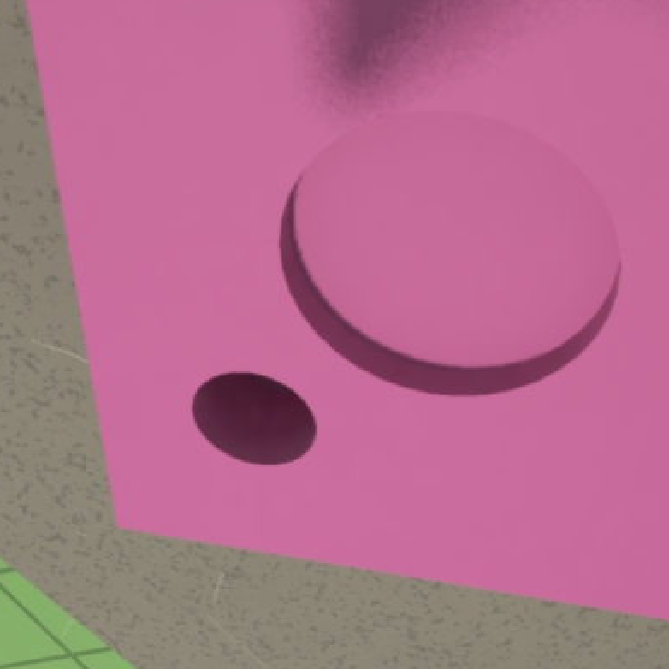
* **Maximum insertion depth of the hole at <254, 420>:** 2 centimetres
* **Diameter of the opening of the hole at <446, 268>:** 5 centimetres
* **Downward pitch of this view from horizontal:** 49 deg
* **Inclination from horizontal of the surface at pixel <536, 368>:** 89 deg
